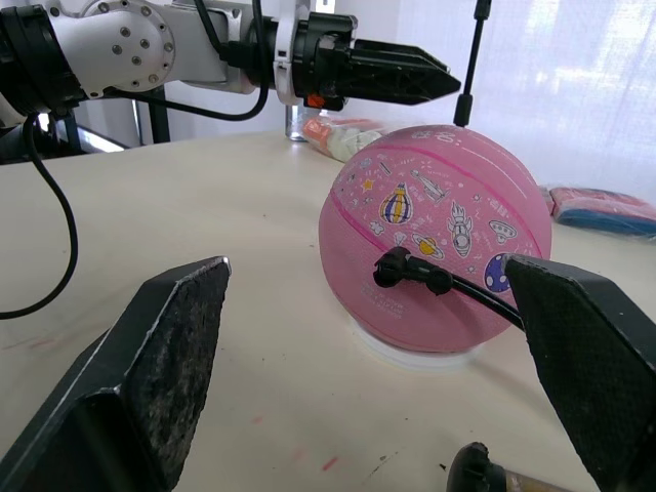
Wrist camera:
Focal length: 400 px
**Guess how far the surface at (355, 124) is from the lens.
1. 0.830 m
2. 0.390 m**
1. 0.830 m

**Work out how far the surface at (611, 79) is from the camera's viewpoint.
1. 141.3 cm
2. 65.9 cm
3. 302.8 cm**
2. 65.9 cm

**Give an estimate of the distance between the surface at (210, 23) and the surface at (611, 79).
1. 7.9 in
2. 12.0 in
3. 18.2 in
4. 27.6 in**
4. 27.6 in

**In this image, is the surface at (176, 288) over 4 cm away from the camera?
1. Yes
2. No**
1. Yes

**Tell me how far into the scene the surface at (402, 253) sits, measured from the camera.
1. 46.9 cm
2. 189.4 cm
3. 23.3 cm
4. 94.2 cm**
3. 23.3 cm

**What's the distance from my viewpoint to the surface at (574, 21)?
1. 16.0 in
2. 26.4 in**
2. 26.4 in

